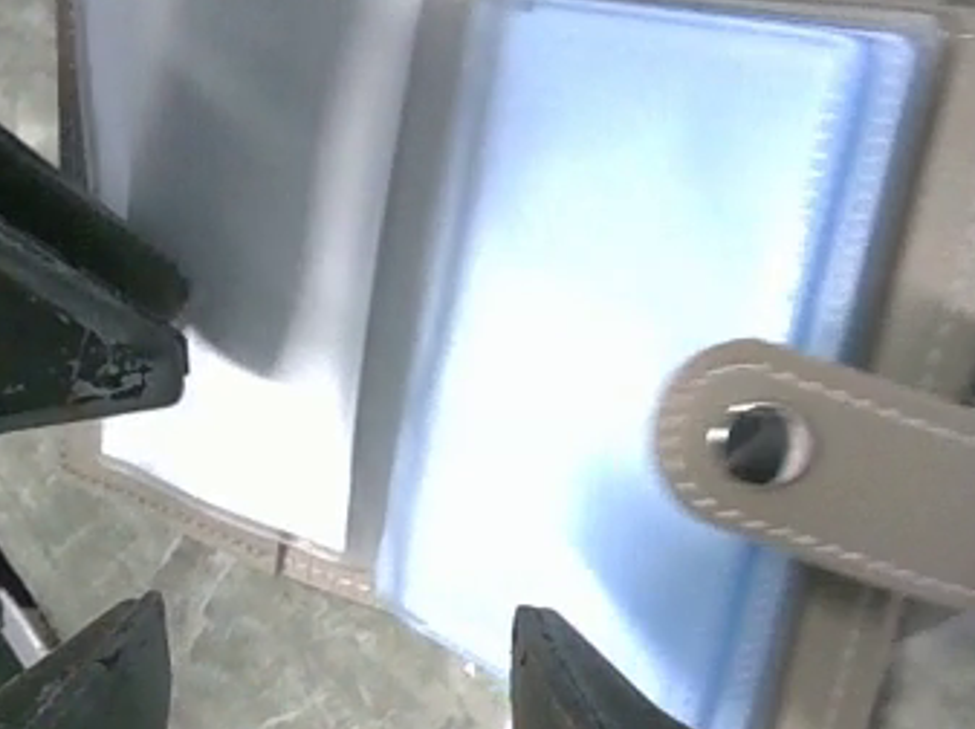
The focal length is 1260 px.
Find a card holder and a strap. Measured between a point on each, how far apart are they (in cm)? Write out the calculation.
Card holder: at (345, 50), depth: about 19.0 cm
Strap: at (883, 478), depth: about 13.2 cm
Offset across the image: about 8.7 cm
Depth offset = 19.0 - 13.2 = 5.8 cm
Straight-line distance = sqrt(offset across the image^2 + depth offset^2) = sqrt(8.7^2 + 5.8^2) = 10.5 cm
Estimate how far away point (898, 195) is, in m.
0.14
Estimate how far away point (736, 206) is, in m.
0.15
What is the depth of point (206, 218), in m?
0.22
